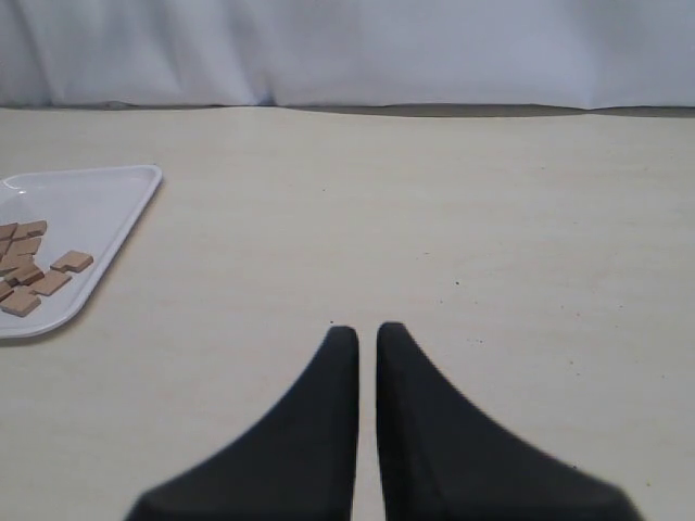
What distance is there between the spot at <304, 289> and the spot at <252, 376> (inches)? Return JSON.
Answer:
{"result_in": 3.5}
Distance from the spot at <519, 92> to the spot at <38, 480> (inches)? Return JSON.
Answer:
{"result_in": 23.2}
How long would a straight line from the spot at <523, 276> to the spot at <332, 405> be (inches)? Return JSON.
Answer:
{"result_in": 14.0}
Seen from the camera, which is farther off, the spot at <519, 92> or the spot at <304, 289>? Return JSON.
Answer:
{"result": "spot at <519, 92>"}
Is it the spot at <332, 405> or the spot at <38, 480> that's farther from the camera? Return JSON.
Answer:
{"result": "spot at <38, 480>"}
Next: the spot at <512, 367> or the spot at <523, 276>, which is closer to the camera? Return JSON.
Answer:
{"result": "spot at <512, 367>"}
